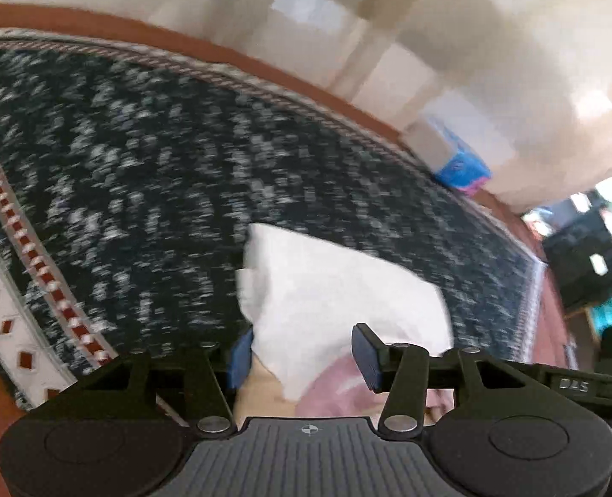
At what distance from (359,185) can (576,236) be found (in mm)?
1984

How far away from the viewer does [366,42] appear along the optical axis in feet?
1.135

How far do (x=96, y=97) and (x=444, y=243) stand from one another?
0.371 meters

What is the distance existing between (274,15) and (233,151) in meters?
0.213

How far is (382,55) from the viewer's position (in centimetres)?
36.5

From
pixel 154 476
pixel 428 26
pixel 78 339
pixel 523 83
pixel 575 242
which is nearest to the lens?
pixel 154 476

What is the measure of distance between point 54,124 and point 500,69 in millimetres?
554

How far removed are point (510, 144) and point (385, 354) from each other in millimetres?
609

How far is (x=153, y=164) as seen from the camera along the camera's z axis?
0.181 metres

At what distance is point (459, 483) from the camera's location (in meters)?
0.040

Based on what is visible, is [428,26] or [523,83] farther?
[523,83]

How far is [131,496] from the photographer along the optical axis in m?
0.035

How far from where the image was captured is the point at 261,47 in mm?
335

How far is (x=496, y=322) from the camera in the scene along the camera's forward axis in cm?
33.8

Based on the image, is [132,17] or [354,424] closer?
[354,424]

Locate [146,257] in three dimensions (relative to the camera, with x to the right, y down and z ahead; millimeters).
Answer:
(-83, 4, 152)

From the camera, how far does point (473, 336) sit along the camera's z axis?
291 millimetres

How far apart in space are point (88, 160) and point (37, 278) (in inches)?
3.16

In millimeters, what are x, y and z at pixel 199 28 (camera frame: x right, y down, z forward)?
(-123, -258, 291)

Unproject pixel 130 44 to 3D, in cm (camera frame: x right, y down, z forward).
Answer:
(-16.9, -20.0, 22.6)

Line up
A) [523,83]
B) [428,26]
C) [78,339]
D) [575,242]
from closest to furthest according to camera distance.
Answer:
[78,339], [428,26], [523,83], [575,242]

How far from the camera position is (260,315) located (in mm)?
168

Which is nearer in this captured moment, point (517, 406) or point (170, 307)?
point (517, 406)
